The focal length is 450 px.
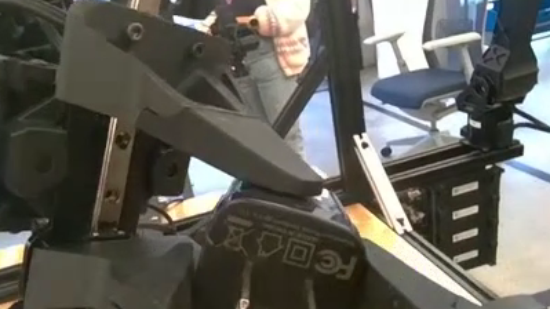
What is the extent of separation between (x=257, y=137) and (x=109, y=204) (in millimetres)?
68

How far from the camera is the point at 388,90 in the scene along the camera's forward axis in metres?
2.67

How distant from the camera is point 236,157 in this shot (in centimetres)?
10.5

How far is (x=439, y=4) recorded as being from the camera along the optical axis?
2735mm

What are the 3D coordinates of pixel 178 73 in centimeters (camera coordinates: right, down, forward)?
(-3.1, -2.6, 14.2)

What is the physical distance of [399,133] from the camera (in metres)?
3.16

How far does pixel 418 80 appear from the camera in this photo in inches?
106.14

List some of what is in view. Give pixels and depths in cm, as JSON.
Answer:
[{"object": "black plug adapter", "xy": [277, 271], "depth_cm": 8.9}]

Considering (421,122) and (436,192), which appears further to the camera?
(421,122)

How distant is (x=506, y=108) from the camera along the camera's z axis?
73.0 cm

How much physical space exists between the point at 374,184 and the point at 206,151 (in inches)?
21.86

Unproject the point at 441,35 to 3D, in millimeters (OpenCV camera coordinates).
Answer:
(972, -697, 2767)

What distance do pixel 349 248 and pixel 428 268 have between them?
0.47m

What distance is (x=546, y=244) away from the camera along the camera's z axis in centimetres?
194.4

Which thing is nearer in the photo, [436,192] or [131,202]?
[131,202]

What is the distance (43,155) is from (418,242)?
51.1 centimetres

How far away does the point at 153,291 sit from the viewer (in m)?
0.07

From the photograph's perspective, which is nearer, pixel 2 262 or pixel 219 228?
pixel 219 228
